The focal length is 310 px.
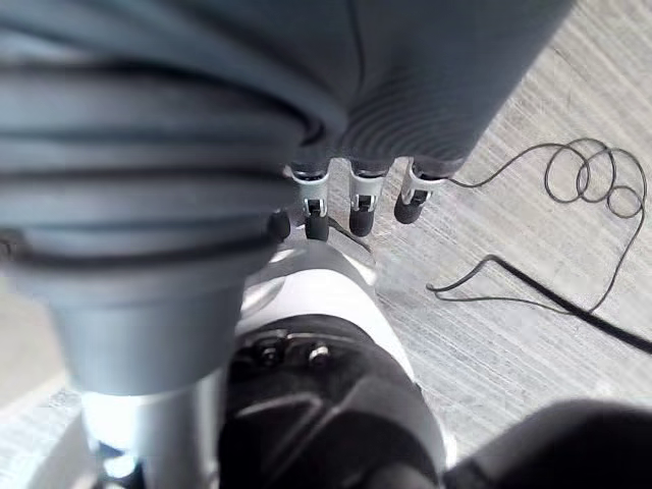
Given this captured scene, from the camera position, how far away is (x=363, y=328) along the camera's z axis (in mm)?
181

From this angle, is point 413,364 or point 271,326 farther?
point 413,364

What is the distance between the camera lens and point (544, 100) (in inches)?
25.66

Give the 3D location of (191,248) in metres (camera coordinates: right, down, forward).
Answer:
(-0.022, -0.002, 0.053)

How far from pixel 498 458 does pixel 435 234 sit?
66.2 centimetres

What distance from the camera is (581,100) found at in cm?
66.2

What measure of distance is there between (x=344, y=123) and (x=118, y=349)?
0.230 feet

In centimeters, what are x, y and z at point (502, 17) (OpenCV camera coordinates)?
(3.5, -4.5, 5.8)

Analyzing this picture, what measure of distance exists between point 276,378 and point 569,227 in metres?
0.878

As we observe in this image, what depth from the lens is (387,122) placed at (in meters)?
0.082

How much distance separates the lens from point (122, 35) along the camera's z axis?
40 mm

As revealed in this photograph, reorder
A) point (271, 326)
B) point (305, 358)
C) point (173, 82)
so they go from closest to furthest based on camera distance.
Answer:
1. point (173, 82)
2. point (305, 358)
3. point (271, 326)

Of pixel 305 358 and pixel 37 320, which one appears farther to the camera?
pixel 37 320

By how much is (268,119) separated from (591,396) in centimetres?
116.4

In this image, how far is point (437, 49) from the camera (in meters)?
0.062

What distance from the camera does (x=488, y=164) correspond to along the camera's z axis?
2.188 ft

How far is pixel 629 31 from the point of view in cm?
64.3

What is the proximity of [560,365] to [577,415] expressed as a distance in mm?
960

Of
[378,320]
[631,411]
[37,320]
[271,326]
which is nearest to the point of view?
[631,411]

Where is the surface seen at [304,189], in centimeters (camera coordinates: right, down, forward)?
(-0.7, -3.4, 15.6)

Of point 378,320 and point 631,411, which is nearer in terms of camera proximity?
point 631,411

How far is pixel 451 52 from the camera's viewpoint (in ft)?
0.207

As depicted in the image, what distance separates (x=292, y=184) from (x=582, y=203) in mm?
902
